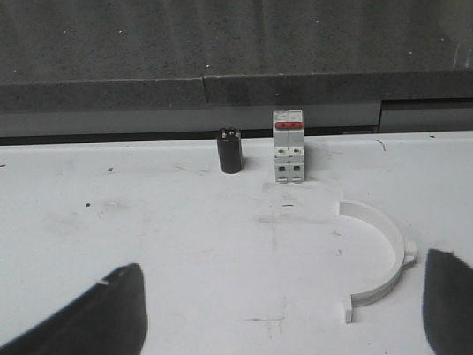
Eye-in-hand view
Q: Tool tip moves 20 in along its heading. Still short of the dark cylinder @ (x=228, y=137) afterwards? Return a boolean.
A: False
Q: Would you say the dark cylinder @ (x=228, y=137) is left or right of the gripper?
A: left
